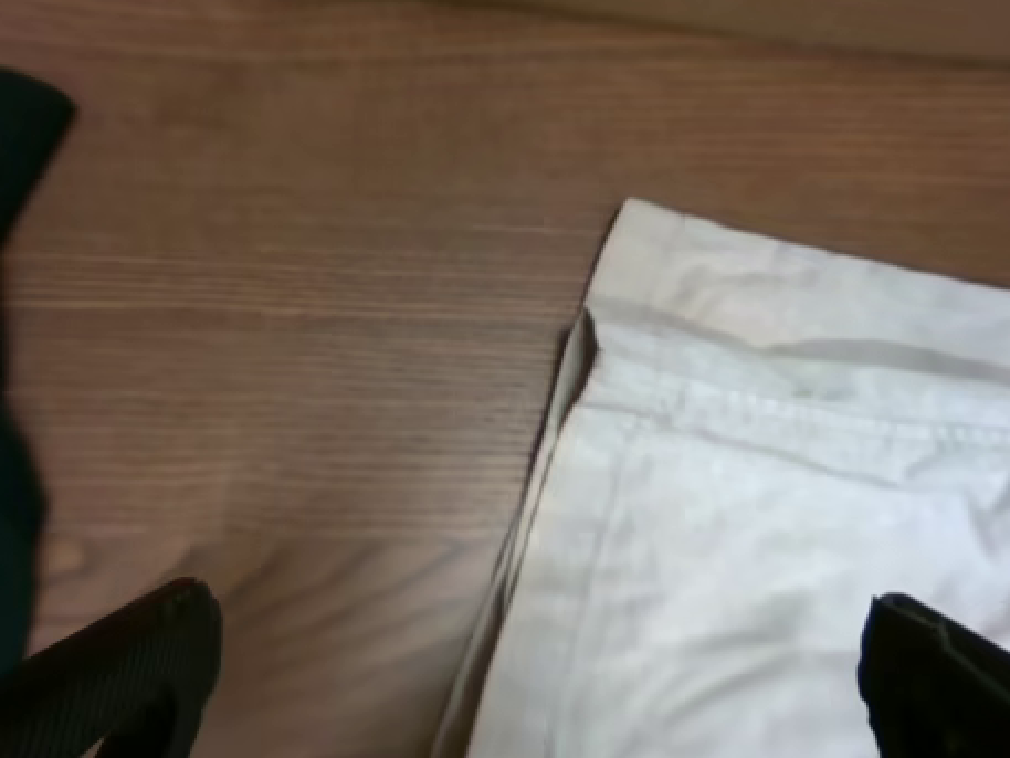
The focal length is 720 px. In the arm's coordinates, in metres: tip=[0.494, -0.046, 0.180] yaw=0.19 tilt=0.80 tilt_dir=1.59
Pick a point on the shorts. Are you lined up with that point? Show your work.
Shorts: pixel (876, 518)
Spot straight below the gripper: (456, 614)
Offset right in the picture ~ 0.176 m
Offset up in the picture ~ 0.041 m
Picture right, in the arm's axes = (cos(yaw), sin(yaw)) = (cos(0.19), sin(0.19)) = (0.982, 0.189)
Picture up, in the arm's axes = (-sin(yaw), cos(yaw)) = (-0.189, 0.982)
Move = offset right * picture right + offset up * picture up = 0.176 * (0.982, 0.189) + 0.041 * (-0.189, 0.982) = (0.165, 0.074) m
Target = tip + move = (0.494, -0.046) + (0.165, 0.074) = (0.659, 0.028) m
Length of the move = sqrt(0.165**2 + 0.074**2) = 0.181 m
Lined up (within 0.02 m)? 0.181 >= 0.02, so no
